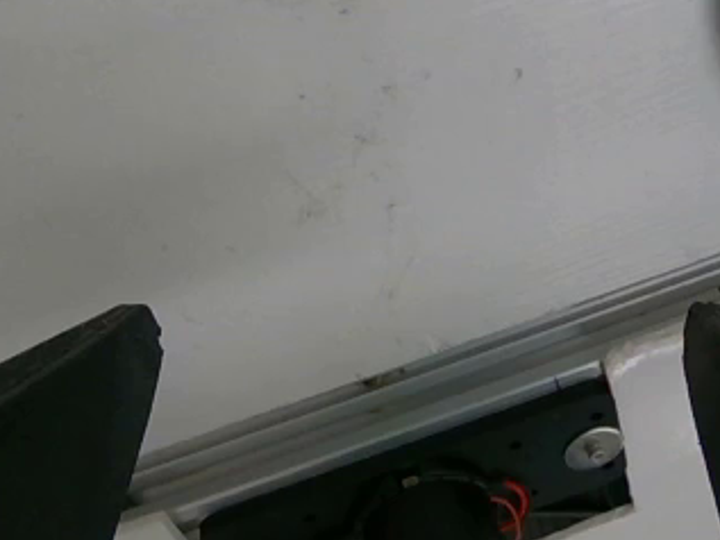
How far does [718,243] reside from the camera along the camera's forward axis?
359mm

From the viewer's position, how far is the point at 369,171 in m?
0.31

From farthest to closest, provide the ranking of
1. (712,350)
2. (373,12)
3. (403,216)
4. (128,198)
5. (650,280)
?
(650,280), (403,216), (128,198), (373,12), (712,350)

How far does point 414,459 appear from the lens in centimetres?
40.7

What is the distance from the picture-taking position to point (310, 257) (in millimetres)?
329

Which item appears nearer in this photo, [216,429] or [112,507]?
[112,507]

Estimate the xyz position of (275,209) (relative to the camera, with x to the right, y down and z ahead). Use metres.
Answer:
(-0.029, -0.021, 0.314)

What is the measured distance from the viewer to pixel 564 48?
0.950 feet

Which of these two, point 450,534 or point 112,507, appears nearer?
point 112,507

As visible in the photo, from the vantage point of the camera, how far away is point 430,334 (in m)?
0.36

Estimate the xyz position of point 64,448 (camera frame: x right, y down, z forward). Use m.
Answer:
(-0.039, 0.023, 0.123)

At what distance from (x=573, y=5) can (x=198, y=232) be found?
148mm

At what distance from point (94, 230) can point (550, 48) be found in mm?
165

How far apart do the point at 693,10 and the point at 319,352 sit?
191 millimetres

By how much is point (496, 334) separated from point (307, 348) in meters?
0.08

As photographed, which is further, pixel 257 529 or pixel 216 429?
pixel 257 529

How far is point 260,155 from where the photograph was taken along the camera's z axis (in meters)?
0.30

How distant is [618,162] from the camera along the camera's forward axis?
324 mm

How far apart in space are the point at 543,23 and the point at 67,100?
0.15m

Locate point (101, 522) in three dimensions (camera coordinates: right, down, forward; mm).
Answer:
(-37, 37, 135)

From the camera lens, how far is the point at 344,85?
28.7 centimetres

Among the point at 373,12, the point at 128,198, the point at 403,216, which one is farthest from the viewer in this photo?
the point at 403,216

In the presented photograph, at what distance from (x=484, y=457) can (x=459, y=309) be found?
0.10 metres
